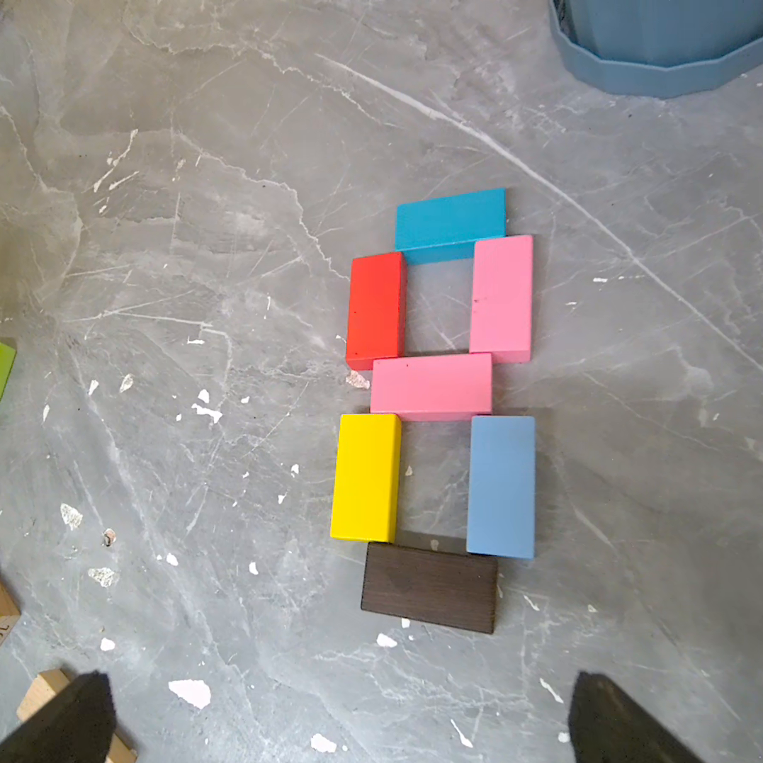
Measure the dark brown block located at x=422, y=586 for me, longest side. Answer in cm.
around 5.8 centimetres
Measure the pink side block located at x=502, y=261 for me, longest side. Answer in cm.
around 6.2 centimetres
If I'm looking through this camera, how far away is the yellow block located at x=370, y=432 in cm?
around 24.3 centimetres
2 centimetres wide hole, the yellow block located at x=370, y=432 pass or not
no
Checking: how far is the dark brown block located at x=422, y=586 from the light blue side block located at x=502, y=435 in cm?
around 7.4 centimetres
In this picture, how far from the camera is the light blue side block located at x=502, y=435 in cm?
around 22.1 centimetres
